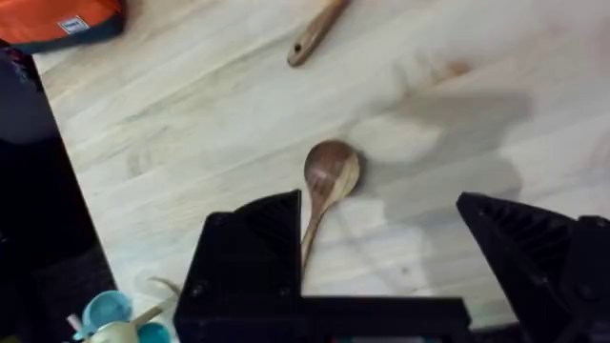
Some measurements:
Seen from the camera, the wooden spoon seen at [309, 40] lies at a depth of 42.3 cm.
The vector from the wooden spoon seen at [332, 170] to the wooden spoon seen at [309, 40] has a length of 16.1 cm.
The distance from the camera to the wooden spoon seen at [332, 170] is 44.2 cm.
